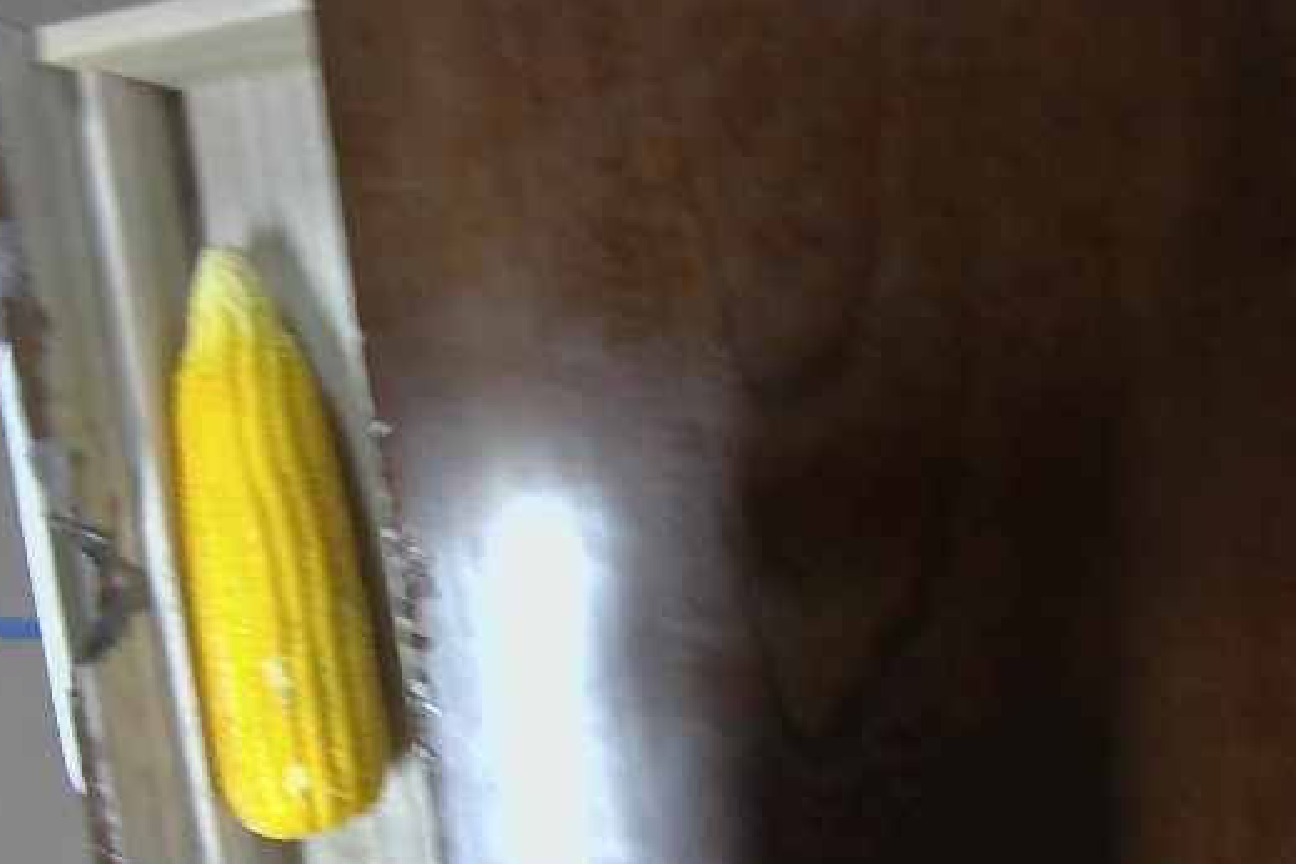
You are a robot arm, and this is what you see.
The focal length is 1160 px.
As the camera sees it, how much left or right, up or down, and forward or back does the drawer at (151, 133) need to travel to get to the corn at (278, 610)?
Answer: 4.6 cm to the right; 14.7 cm down; 2.0 cm back
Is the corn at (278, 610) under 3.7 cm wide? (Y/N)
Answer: N
